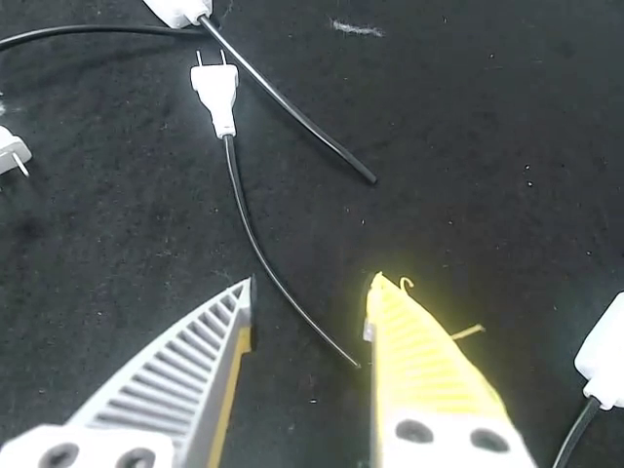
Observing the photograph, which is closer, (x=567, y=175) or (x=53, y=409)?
(x=53, y=409)

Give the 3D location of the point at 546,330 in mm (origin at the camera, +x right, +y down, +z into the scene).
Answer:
(111, 46, 202)

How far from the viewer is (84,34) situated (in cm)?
23.5

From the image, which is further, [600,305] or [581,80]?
[581,80]

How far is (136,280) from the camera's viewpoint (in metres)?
0.19

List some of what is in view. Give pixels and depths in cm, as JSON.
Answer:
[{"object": "thin black lead", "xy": [258, 254], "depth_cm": 19.6}]

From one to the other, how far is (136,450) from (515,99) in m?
0.26

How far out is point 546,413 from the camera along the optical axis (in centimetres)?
18.7

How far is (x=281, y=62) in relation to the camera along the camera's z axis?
0.805ft

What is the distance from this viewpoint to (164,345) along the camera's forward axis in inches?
3.78

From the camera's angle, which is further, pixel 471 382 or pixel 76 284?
pixel 76 284

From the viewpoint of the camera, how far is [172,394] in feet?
0.28

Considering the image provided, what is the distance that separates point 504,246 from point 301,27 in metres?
0.17

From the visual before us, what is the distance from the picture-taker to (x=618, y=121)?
0.26 meters

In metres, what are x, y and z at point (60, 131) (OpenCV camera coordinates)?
(-0.113, -0.046, 0.211)

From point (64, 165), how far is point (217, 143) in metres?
0.07

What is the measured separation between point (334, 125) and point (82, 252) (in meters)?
0.14

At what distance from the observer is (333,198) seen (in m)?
0.21
